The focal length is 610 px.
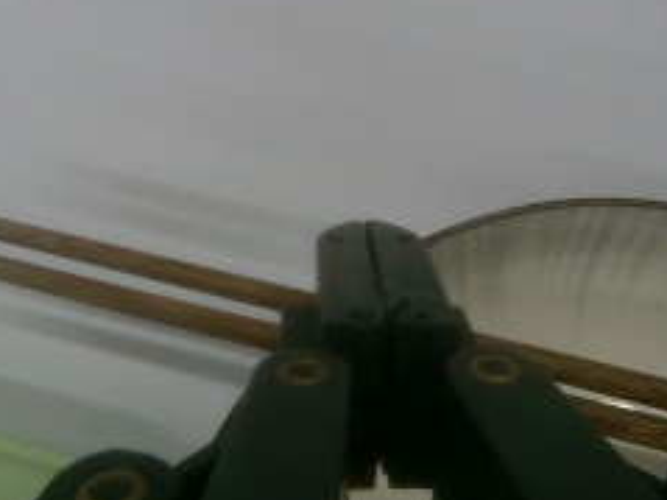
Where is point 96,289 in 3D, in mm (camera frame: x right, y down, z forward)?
(-59, 10, 149)

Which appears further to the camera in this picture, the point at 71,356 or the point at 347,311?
the point at 71,356

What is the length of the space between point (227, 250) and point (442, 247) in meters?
0.06

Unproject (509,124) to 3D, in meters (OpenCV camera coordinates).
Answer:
(0.047, -0.034, 0.165)

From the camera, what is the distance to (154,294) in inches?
5.89

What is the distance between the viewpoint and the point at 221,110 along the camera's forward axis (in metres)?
0.16

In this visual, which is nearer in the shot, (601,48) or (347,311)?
(347,311)

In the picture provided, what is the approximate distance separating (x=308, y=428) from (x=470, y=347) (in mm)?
25

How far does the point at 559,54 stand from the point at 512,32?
15mm

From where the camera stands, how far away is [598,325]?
6.20 inches

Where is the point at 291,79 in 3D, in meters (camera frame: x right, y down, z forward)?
(-0.011, -0.046, 0.163)

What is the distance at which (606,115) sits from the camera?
16.7cm

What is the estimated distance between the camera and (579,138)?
6.50 inches

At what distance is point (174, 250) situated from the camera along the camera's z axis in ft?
0.50

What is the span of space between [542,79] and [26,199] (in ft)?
0.47

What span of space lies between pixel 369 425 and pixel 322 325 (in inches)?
0.57

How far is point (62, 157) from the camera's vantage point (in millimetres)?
155

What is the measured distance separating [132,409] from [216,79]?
0.287ft

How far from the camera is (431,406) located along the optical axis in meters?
0.08

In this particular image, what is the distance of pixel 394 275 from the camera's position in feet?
0.29
